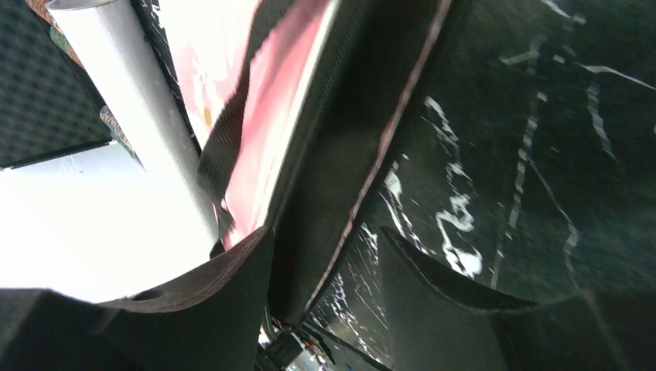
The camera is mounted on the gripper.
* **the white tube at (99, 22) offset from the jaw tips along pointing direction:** 0.211 m
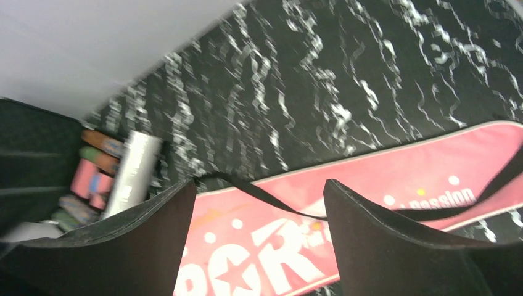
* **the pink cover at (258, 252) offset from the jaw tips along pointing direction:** 0.072 m
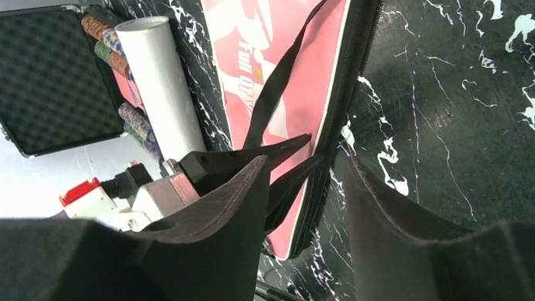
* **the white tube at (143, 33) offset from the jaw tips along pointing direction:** 0.261 m
